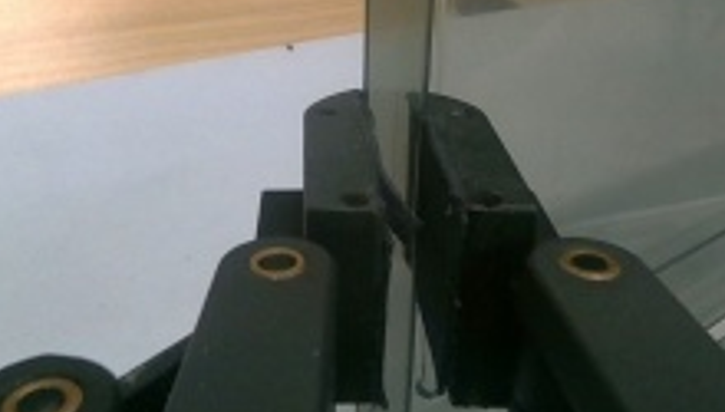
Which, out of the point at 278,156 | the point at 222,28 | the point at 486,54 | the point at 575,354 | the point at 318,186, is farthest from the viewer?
the point at 222,28

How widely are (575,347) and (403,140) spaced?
0.046 meters

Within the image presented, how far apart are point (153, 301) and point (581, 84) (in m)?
0.114

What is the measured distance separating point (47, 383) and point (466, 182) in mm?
49

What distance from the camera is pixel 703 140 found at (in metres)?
0.202

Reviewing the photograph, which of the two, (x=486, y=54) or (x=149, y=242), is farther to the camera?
(x=149, y=242)

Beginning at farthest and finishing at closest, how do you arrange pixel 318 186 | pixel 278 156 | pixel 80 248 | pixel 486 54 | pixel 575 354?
pixel 278 156, pixel 80 248, pixel 486 54, pixel 318 186, pixel 575 354

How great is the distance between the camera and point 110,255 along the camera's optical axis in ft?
0.577

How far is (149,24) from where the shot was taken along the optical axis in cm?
26.8

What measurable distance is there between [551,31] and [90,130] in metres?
0.128

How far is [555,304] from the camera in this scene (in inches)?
2.67

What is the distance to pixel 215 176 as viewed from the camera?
20.4cm

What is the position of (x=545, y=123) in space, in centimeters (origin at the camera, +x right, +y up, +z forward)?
(4.1, 1.9, 16.3)

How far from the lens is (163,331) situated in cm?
16.8

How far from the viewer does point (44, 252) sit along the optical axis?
0.558 ft

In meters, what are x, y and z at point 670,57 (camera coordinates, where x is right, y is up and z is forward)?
(0.078, 0.038, 0.185)

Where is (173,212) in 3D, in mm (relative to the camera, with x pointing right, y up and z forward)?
(-51, -2, 191)

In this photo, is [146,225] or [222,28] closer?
[146,225]

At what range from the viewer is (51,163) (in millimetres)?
187

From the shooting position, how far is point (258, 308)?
6.7 cm

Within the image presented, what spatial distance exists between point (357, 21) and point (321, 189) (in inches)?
9.83

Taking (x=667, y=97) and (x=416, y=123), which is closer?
(x=416, y=123)

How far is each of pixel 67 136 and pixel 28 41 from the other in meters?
0.069
